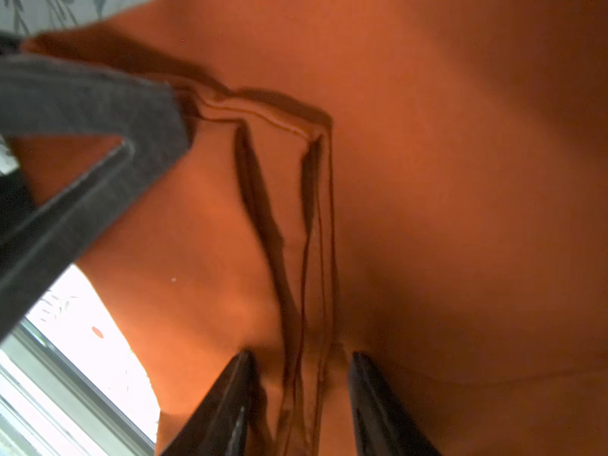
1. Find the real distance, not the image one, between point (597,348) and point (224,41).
about 14.0 centimetres
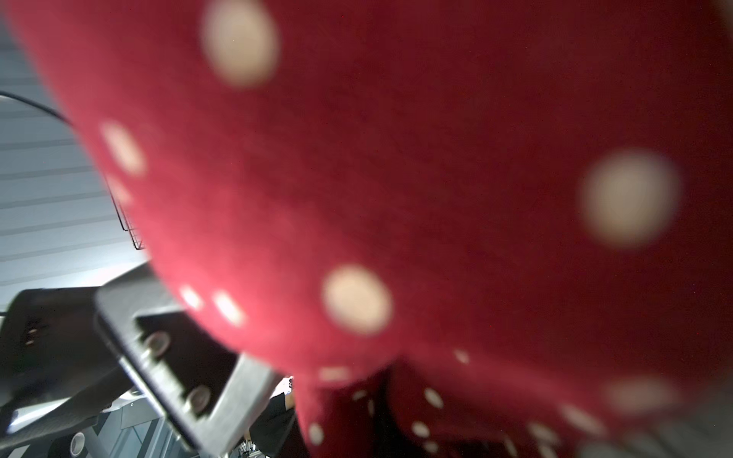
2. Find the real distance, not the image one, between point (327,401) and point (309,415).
about 0.5 centimetres
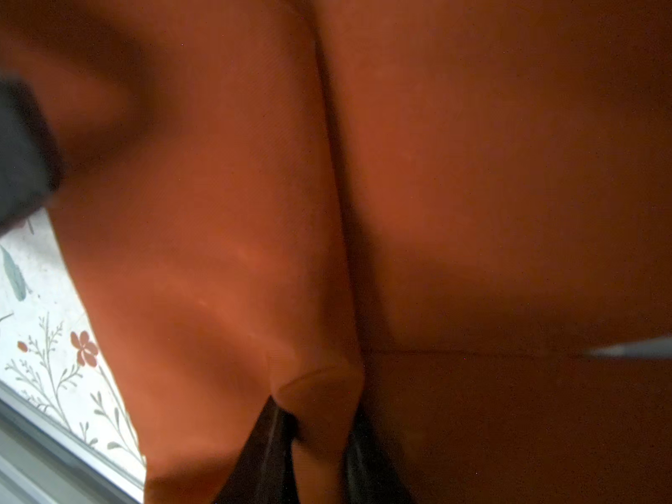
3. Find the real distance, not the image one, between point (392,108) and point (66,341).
about 18.7 centimetres
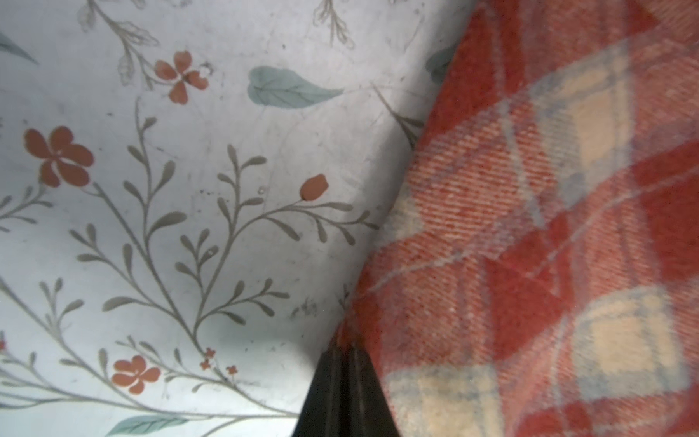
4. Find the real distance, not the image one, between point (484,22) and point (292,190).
about 8.3 centimetres
